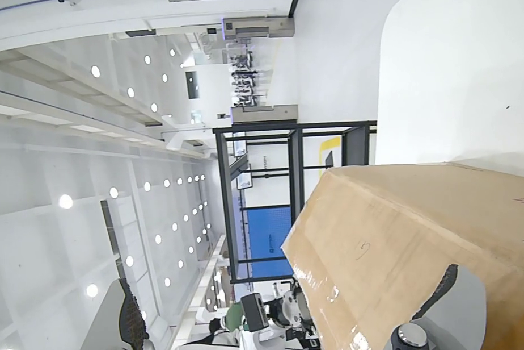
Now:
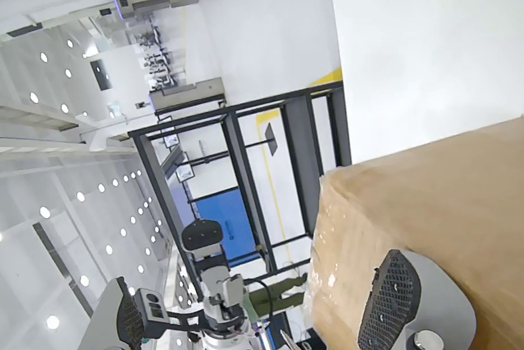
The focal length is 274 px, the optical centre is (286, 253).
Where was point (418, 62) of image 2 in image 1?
[423, 94]
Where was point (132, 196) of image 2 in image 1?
[191, 196]
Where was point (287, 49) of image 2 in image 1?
[356, 89]
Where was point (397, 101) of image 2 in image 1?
[409, 119]
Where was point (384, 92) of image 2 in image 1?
[403, 113]
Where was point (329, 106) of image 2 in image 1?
hidden
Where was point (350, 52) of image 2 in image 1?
[387, 86]
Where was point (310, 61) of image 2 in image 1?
[374, 102]
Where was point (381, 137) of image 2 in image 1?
[398, 144]
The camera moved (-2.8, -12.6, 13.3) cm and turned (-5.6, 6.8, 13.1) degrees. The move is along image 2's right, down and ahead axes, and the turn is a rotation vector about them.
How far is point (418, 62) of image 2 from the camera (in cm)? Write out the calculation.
Same point in image 1: (423, 94)
Lens distortion: too large to triangulate
Estimated depth ≈ 23.8 cm
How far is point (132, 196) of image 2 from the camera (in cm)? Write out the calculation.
Same point in image 1: (191, 196)
Lens distortion: small
Without the rotation = (191, 196) rotated by (5.6, -6.8, -13.1) degrees = (136, 193)
Parallax in x = 136 - 132 = 4 px, too small to triangulate
Estimated depth ≈ 582.7 cm
